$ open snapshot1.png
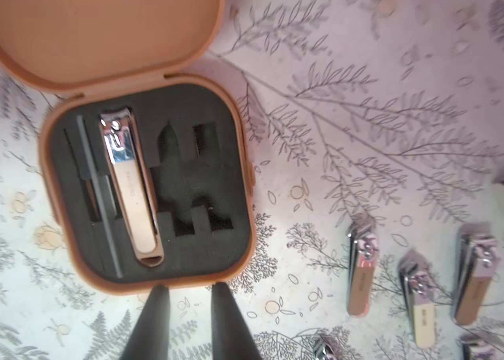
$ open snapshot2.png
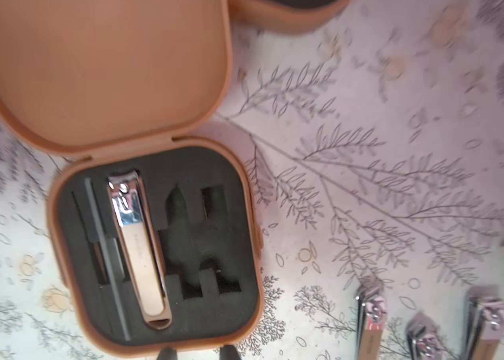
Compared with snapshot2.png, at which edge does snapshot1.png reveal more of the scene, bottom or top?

bottom

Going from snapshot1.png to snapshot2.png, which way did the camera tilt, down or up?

up

